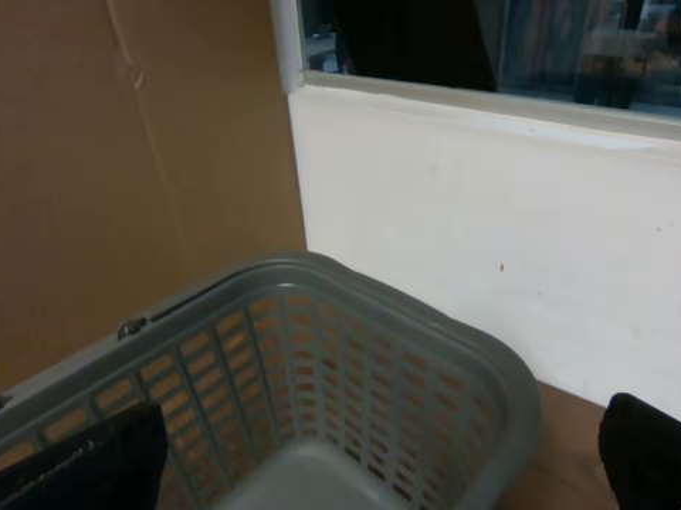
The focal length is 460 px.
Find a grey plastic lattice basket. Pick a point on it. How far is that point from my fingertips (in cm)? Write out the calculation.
Where the fingertips would meet: pixel (378, 418), depth ~ 9.5 cm
Grey plastic lattice basket: pixel (348, 404), depth ~ 47.3 cm
Ahead = object depth - fingertip depth = 47.3 - 9.5 = 37.8 cm
Right of the fingertips ~ -3.4 cm
Down from the fingertips ~ 11.9 cm
Total distance = sqrt(ahead**2 + right**2 + down**2) = sqrt(37.8**2 + (-3.4)**2 + 11.9**2) = 39.8 cm
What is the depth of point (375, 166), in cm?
66.5
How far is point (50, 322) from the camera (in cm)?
47.5
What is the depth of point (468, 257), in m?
0.65
